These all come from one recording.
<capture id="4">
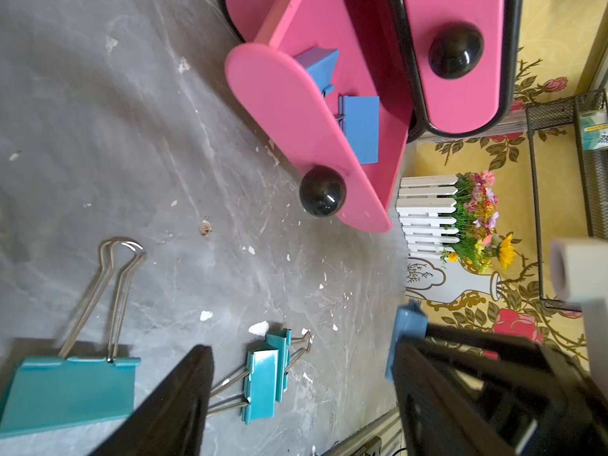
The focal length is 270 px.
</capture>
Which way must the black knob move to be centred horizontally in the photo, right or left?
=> Left.
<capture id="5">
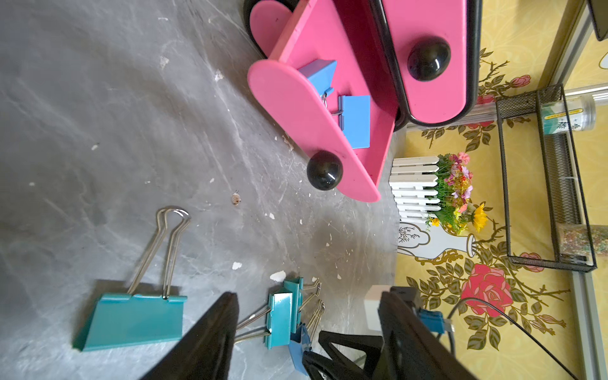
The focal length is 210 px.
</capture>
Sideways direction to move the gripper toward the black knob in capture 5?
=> Right.
